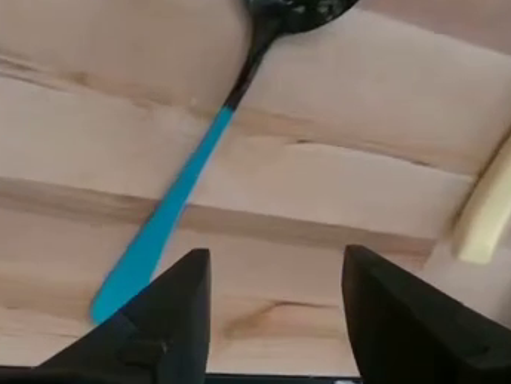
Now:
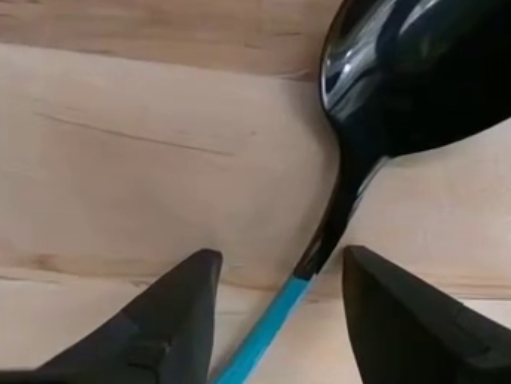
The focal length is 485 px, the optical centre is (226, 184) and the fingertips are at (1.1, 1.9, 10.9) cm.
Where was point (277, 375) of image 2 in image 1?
[207, 193]
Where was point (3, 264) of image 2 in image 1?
[57, 77]
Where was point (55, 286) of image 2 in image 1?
[88, 99]
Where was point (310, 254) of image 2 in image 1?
[232, 95]
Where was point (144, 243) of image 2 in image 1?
[140, 74]
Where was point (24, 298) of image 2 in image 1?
[69, 107]
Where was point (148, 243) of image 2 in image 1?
[142, 74]
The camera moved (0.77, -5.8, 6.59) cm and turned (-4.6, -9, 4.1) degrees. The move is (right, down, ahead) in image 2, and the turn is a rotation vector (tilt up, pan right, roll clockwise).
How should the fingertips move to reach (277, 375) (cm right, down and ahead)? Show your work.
Match in image 1: (207, 193)
Lens distortion: small
Corrected for the turn = (207, 193) rotated by (4.6, 9, -4.1) degrees = (283, 153)
Shift in y = 153 − 375 = -222 px
Pixels from centre = 153 − 184 = -31 px
Depth = (focal length × move down − pixels from centre × move ahead) / shift = (485 × (-5.8) − (-31) × 6.59) / (-222) = (-2813 − (-204.29)) / (-222) = -2608.71 / (-222) = 11.8 cm
Right of the camera = (x − centre x) × depth / focal length = (277 − 226) × 11.8 / 485 = 1.2 cm
Down from the camera = (y − centre y) × depth / focal length = (375 − 184) × 11.8 / 485 = 4.6 cm
From the fingertips = (right, down, depth) − fingertips = (1.2, 4.6, 11.8) − (1.1, 1.9, 10.9) = (0.1, 2.7, 0.9) cm
Is that point where the fingertips would close? no
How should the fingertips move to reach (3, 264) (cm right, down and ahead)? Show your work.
Match in image 1: (57, 77)
Lens distortion: small
Corrected for the turn = (57, 77) rotated by (4.6, 9, -4.1) degrees = (128, 50)
Shift in y = 50 − 264 = -214 px
Pixels from centre = 50 − 184 = -134 px
Depth = (focal length × move down − pixels from centre × move ahead) / shift = (485 × (-5.8) − (-134) × 6.59) / (-214) = (-2813 − (-883.06)) / (-214) = -1929.94 / (-214) = 9.0 cm
Right of the camera = (x − centre x) × depth / focal length = (3 − 226) × 9.0 / 485 = -4.1 cm
Down from the camera = (y − centre y) × depth / focal length = (264 − 184) × 9.0 / 485 = 1.5 cm
From the fingertips = (right, down, depth) − fingertips = (-4.1, 1.5, 9.0) − (1.1, 1.9, 10.9) = (-5.2, -0.4, -1.9) cm
Is that point where the fingertips would close? no
